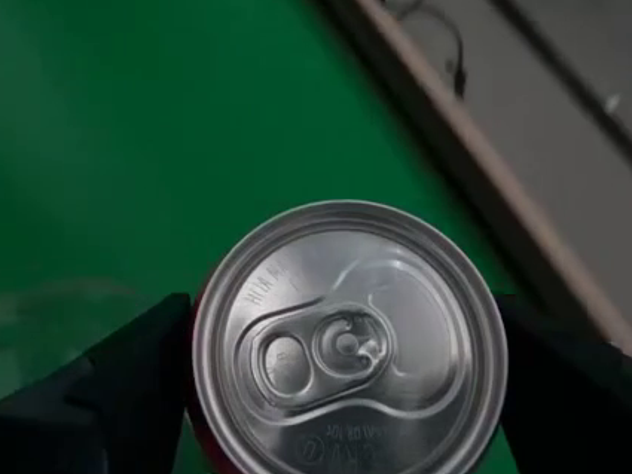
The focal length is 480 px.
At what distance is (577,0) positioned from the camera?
1.462m

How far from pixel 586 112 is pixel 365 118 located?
1.240 metres

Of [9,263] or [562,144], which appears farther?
[562,144]

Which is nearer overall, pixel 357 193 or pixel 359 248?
pixel 359 248

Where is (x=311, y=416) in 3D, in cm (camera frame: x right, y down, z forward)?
(-0.1, 3.2, 8.7)

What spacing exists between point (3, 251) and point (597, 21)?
1664 millimetres

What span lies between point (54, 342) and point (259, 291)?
0.199 meters

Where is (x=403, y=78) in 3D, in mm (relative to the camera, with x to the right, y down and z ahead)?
(54, -99, 305)

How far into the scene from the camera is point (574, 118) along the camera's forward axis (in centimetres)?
130.2

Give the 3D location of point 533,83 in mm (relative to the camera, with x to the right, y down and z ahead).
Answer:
(572, -406, 1319)

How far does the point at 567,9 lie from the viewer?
1443 millimetres

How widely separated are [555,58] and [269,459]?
1539mm

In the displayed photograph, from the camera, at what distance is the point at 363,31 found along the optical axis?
0.318 meters

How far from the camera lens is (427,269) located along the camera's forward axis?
98 millimetres

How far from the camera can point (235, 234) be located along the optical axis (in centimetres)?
27.5

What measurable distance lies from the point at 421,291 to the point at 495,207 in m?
0.208

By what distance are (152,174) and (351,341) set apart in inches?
8.80

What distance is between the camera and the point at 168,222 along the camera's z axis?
273 millimetres

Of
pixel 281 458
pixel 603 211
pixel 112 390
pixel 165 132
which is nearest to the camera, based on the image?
pixel 112 390

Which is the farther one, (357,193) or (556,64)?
(556,64)

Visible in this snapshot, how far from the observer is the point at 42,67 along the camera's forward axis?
0.979 ft

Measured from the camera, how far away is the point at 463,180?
0.967 ft

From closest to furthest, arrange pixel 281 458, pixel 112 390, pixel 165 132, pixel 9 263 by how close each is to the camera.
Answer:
1. pixel 112 390
2. pixel 281 458
3. pixel 9 263
4. pixel 165 132
